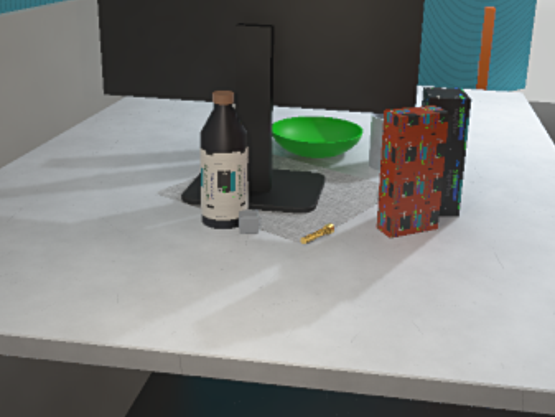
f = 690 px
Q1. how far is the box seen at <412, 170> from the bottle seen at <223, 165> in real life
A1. 0.271 m

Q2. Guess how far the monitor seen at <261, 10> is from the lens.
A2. 1.050 m

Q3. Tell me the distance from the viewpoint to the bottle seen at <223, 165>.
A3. 0.989 m

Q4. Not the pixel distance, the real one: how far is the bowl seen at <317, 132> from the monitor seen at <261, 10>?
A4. 0.418 m

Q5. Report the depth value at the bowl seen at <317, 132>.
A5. 1.426 m

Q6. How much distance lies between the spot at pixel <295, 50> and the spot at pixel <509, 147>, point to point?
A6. 0.593 m

